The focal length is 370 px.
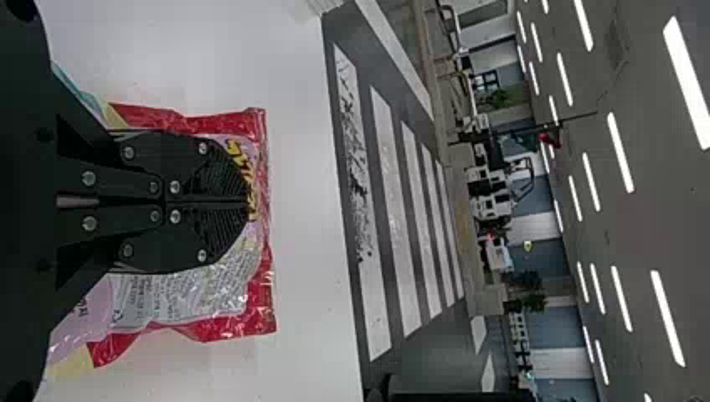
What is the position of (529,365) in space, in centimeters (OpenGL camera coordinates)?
(606.1, -597.2, -1293.5)

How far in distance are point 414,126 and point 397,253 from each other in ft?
7.447

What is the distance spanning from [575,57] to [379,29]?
15.438 feet

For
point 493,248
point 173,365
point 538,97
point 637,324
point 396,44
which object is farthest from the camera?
point 538,97

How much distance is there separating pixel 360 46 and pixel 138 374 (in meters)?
3.507

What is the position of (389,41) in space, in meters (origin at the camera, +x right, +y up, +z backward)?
(0.355, 1.975, -4.518)

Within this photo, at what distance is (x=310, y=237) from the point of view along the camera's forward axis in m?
0.437

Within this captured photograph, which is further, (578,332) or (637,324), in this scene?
(578,332)

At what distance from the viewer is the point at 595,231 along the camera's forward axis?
8.233m

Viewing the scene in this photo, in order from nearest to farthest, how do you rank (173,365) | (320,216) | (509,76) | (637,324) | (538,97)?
(173,365) < (320,216) < (637,324) < (538,97) < (509,76)

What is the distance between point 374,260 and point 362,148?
881 mm

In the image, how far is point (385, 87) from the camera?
12.775ft

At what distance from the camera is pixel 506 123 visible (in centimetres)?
1389.6

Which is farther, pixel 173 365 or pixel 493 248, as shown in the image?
pixel 493 248

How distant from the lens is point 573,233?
11055mm

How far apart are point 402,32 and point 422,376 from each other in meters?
4.626

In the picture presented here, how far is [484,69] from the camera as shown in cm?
1426.8

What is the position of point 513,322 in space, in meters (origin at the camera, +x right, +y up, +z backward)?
(5.678, -4.586, -13.485)

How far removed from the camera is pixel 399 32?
514.4 centimetres

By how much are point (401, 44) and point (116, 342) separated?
5.504 m

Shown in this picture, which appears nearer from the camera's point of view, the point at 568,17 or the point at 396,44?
the point at 396,44

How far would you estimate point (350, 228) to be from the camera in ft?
7.826

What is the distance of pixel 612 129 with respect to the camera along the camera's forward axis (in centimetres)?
554.4
